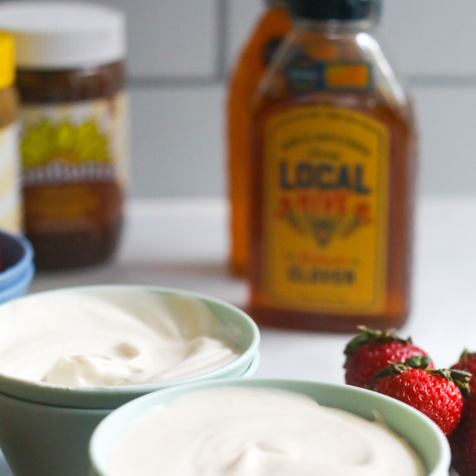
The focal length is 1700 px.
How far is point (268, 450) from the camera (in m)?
0.57
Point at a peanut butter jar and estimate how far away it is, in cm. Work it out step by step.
Position in the image: (70, 124)
Opposite edges: (56, 0), (81, 264)
Apparent size = sqrt((81 - 56)^2 + (264 - 0)^2) = 265 px
True size: about 14.0 cm
Depth = focal length * true size / apparent size = 1700 * 14.0 / 265 = 89.8 cm
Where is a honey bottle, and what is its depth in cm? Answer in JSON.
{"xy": [331, 164], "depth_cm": 81.2}
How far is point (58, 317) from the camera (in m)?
0.69
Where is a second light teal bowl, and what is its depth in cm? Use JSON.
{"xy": [46, 446], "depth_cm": 62.5}
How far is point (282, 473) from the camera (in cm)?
55.1
